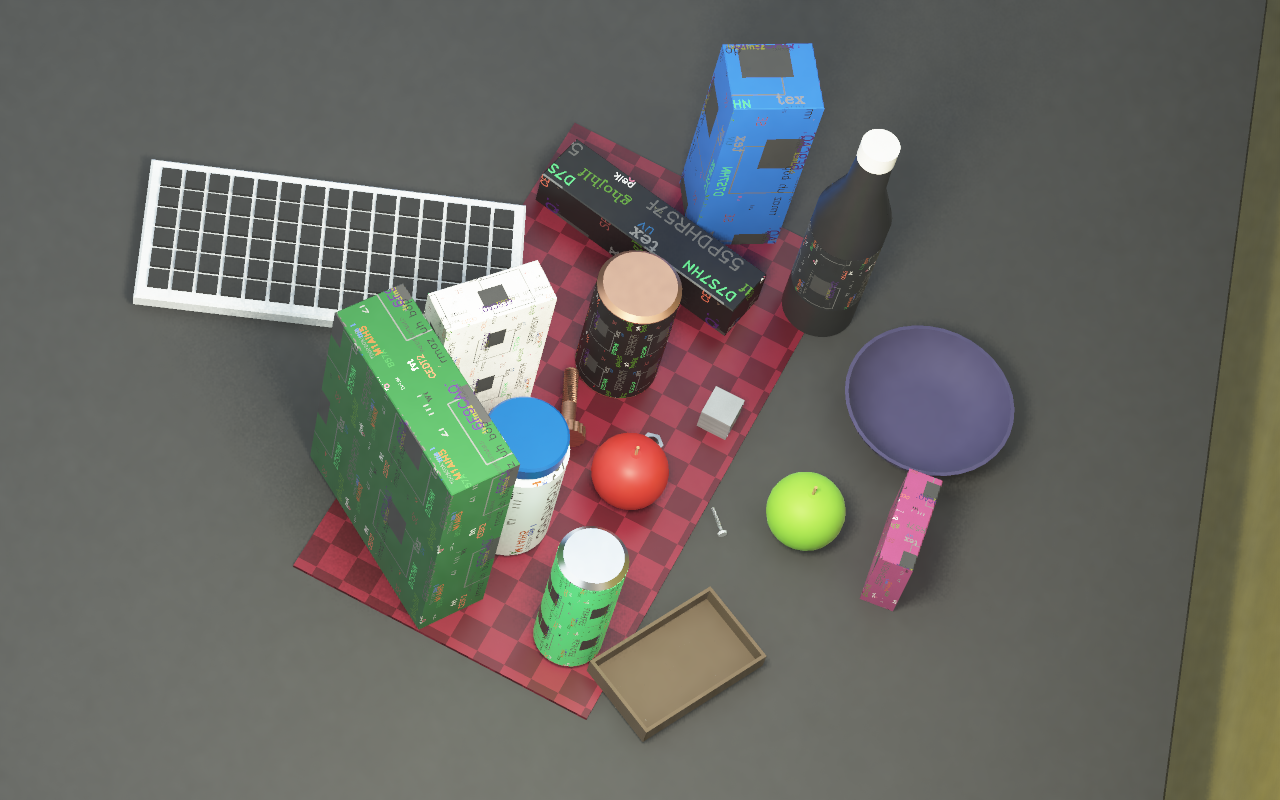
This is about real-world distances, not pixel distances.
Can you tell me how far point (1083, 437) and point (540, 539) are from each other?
1.516 feet

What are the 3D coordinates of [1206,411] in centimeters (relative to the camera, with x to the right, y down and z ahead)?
(46.0, 0.9, 287.4)

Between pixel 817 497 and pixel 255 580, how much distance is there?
432mm

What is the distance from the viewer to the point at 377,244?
2800mm

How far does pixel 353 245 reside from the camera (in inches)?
110.09

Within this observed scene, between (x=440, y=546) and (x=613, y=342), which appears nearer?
(x=440, y=546)

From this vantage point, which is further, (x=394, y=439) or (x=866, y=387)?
(x=866, y=387)

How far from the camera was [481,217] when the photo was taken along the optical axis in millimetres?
2829

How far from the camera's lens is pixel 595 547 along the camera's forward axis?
256.2cm

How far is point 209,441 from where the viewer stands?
2710 millimetres

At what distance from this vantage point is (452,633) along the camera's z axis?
2.658m

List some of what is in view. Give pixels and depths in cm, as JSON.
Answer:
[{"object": "bowl", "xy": [929, 400], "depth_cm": 283.1}]

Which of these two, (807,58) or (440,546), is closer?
(440,546)

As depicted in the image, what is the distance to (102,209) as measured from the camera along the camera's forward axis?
110.18 inches

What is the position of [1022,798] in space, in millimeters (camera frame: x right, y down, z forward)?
(289, 301, 2670)

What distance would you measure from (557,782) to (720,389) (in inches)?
14.05

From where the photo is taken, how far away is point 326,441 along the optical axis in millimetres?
2666

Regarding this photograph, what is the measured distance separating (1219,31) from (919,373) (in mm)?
472
